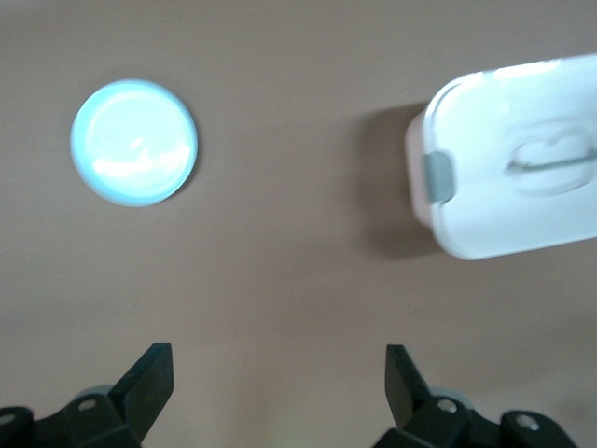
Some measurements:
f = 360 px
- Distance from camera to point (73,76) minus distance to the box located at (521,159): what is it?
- 0.083m
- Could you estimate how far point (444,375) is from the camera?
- 0.682m
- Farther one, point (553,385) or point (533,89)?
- Point (553,385)
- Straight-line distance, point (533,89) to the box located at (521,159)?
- 0.087m
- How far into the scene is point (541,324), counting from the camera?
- 0.681m
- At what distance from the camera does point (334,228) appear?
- 0.621m
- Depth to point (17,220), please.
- 0.576m
